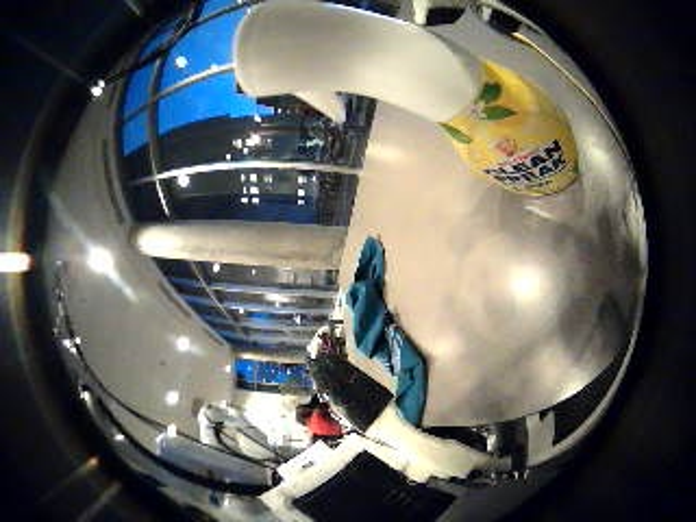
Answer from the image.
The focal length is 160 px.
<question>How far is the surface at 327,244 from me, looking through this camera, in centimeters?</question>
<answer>Maybe 201 centimeters.</answer>
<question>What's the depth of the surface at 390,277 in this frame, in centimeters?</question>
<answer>The surface at 390,277 sits about 45 centimeters away.</answer>
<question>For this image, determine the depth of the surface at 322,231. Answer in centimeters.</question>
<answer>Close to 204 centimeters.</answer>
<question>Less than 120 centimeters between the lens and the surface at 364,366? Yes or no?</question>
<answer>Yes</answer>
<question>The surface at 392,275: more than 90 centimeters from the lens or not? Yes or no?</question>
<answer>No</answer>
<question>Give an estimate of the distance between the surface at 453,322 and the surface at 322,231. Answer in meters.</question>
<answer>I get 1.94 meters.</answer>
